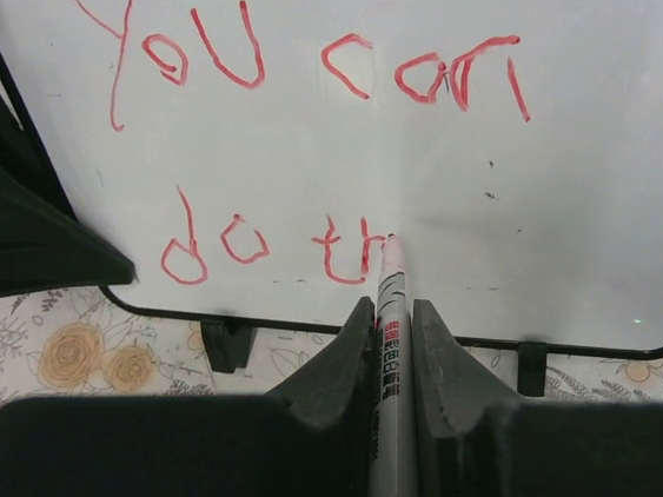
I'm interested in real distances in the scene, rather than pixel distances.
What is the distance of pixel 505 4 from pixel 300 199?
113 mm

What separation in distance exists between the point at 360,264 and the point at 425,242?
33mm

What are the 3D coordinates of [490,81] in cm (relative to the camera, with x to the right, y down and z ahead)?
(5.7, -6.0, 17.7)

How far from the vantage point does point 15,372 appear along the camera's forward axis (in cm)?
32.8

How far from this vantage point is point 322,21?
183 millimetres

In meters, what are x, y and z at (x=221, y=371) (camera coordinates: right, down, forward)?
(-0.057, 0.065, 0.278)

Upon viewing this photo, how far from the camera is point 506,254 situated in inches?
8.35

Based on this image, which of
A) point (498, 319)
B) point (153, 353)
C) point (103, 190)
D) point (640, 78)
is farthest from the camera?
point (153, 353)

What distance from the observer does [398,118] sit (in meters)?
0.19

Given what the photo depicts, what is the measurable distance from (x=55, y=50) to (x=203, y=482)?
0.24 metres

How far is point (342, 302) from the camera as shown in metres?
0.25

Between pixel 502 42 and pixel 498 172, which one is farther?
pixel 498 172

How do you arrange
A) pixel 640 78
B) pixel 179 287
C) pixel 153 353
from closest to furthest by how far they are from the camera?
pixel 640 78, pixel 179 287, pixel 153 353

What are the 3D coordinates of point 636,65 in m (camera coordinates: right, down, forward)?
(0.103, -0.062, 0.159)

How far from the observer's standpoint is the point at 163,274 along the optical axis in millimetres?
277

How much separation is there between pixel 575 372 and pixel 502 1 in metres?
0.18

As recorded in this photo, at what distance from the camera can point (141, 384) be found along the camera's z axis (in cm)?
30.4

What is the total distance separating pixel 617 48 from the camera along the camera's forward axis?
0.16m

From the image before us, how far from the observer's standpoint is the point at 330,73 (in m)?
0.19

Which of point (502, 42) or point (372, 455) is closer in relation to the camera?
point (372, 455)

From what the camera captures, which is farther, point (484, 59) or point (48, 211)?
point (48, 211)

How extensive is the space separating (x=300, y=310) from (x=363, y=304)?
12.8 centimetres

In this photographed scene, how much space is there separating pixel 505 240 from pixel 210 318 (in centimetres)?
16.3
